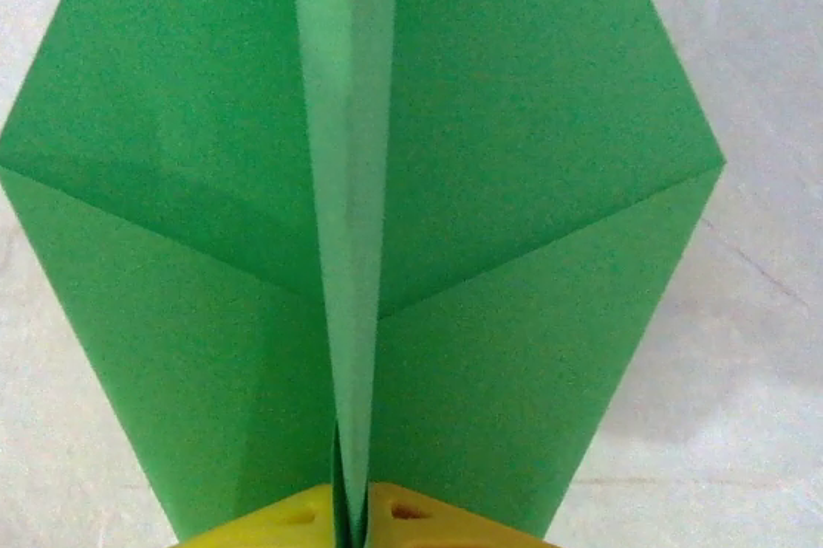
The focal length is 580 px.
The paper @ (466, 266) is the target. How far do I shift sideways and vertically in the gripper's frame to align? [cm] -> right 1.5 and up 4.1
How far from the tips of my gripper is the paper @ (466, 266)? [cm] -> 4.4
